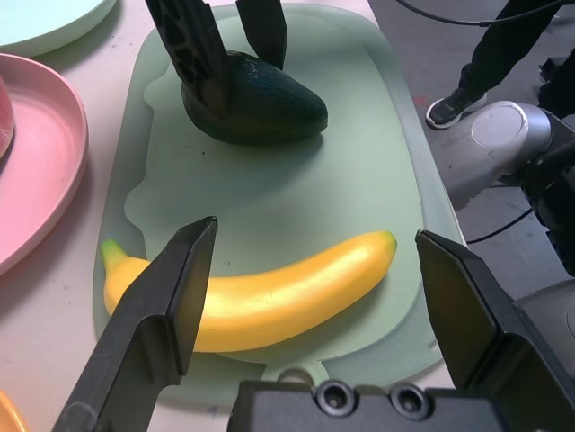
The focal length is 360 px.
Input: Ranking the surface at (139, 182) and the surface at (68, 372) by distance from the camera, which comes out farther?
Output: The surface at (139, 182)
Input: Say the depth of the surface at (269, 171). I need it in centimeters.
Output: 23.3 cm
Input: Depth of the surface at (455, 35) from the viewer (centimeters)?
Output: 137.9 cm
Input: For this image, determine the depth of the surface at (52, 269). I need it in centimeters.
Output: 20.1 cm
Input: How far from the camera would you say the surface at (534, 62) is (centimeters)?
Output: 136.1 cm
Input: Tell me the distance from the viewpoint to the surface at (277, 103). I need it in centimeters.
Output: 21.0 cm
